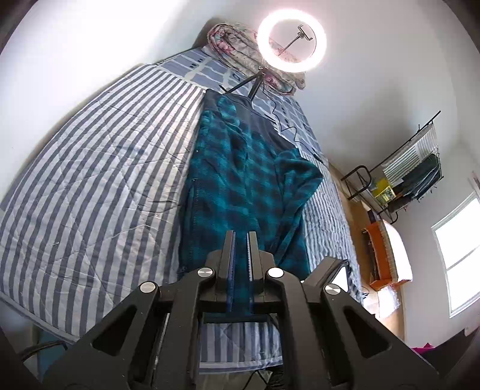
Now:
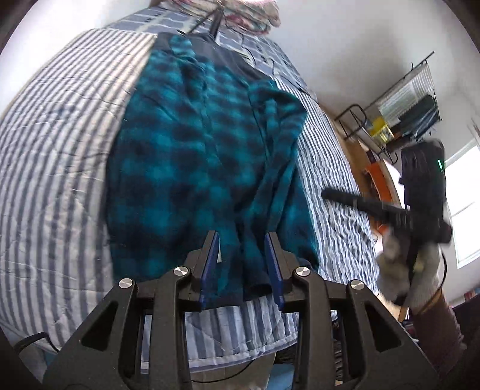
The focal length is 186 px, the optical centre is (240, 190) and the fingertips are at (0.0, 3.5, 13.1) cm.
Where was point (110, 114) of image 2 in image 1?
[175, 168]
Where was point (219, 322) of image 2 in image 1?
[245, 334]
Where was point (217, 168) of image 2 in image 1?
[256, 230]
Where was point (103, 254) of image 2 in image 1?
[170, 279]
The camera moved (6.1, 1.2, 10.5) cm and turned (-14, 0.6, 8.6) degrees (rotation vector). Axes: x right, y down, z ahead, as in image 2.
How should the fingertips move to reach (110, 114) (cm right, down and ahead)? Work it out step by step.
In image 1: (175, 168)
Lens distortion: too large to triangulate
Depth by eye ~ 21.8 cm
Right of the camera ~ -20.2 cm
Down from the camera ~ -11.9 cm
Offset = (right, down, depth) - fingertips = (-20.2, -11.9, 21.8) - (0.0, 3.5, 13.1) = (-20.2, -15.4, 8.7) cm
Would closing now pinch that exact spot? no
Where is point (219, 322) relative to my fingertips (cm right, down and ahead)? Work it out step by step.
In image 1: (245, 334)
Lens distortion: too large to triangulate
Depth by eye ~ 18.1 cm
Right of the camera ~ -2.5 cm
Down from the camera ~ 15.8 cm
Offset = (right, down, depth) - fingertips = (-2.5, 15.8, 18.1) - (0.0, 3.5, 13.1) = (-2.5, 12.3, 5.0) cm
Would closing now pinch that exact spot? no
